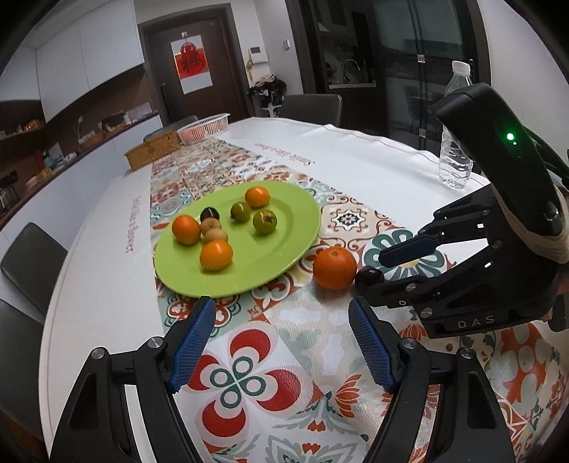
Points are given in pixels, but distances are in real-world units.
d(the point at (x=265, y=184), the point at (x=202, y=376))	27.4 cm.
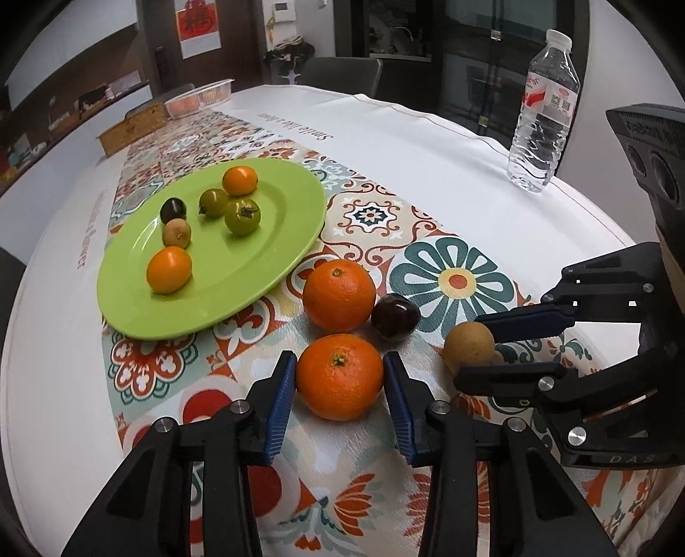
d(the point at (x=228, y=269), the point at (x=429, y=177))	22.0 cm.
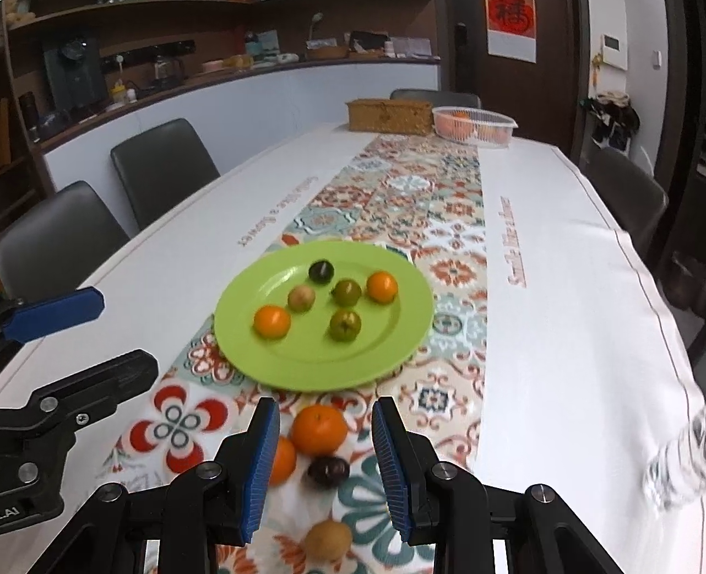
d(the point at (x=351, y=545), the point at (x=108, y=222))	94.2 cm.
